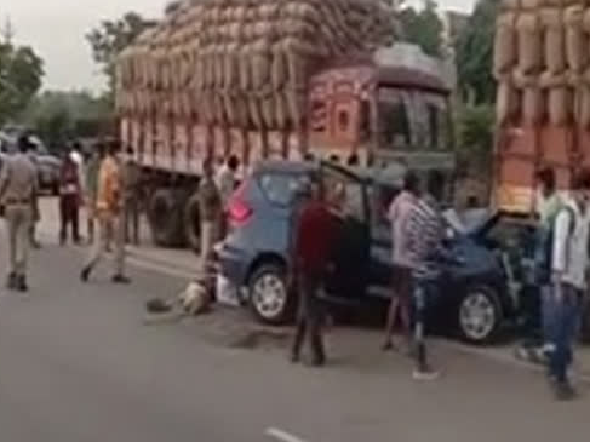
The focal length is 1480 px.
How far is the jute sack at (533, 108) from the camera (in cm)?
1457.8
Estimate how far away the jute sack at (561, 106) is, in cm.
1422.7
